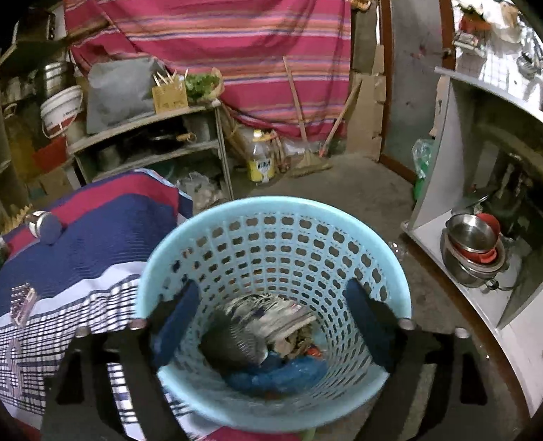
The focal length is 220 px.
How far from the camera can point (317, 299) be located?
329 millimetres

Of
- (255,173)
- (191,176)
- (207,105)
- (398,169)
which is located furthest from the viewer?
(398,169)

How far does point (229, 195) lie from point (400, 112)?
1.274 m

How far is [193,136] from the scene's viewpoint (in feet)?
2.578

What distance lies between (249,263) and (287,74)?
1.342 metres

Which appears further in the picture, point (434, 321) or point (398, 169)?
point (398, 169)

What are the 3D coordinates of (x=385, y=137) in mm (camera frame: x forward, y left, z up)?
(1374, -852, 626)

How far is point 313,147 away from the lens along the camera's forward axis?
148.3 centimetres

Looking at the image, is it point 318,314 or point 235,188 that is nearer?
point 318,314

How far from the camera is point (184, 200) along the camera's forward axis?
464 mm

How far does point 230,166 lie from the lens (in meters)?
1.280

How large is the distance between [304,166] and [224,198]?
1.934 feet

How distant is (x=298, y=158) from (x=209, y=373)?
55.19 inches

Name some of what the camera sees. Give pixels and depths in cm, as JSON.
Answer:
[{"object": "blue basket", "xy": [270, 215], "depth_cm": 27.8}, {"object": "blue bag", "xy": [287, 373], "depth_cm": 23.8}]

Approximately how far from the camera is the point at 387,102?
3.976ft

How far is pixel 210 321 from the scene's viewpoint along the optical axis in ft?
0.932

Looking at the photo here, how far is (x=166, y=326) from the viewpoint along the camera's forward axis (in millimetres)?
75

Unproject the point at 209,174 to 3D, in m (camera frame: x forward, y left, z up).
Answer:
(1.154, 0.348, 0.258)
